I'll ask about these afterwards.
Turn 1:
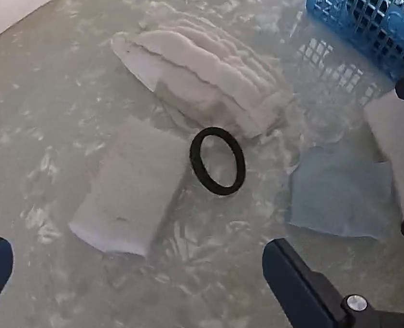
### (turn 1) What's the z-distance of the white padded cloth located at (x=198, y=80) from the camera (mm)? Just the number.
235

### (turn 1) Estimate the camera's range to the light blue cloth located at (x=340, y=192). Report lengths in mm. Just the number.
209

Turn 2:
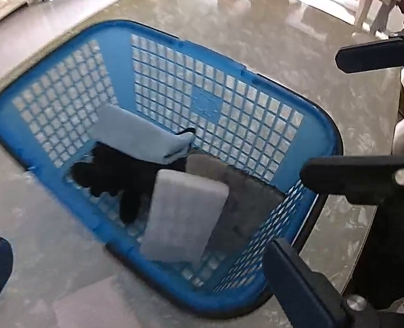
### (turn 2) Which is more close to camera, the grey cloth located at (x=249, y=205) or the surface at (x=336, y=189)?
surface at (x=336, y=189)

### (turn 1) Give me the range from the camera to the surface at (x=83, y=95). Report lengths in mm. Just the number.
229

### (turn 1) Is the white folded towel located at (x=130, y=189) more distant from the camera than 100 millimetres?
Yes.

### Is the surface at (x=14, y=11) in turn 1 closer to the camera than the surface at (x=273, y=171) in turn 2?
No.

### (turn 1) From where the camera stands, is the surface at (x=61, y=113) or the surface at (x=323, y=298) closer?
surface at (x=323, y=298)

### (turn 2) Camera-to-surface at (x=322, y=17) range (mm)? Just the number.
538

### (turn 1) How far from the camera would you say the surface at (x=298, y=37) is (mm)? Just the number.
272

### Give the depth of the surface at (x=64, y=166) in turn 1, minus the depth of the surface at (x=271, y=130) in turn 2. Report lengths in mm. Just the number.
-58

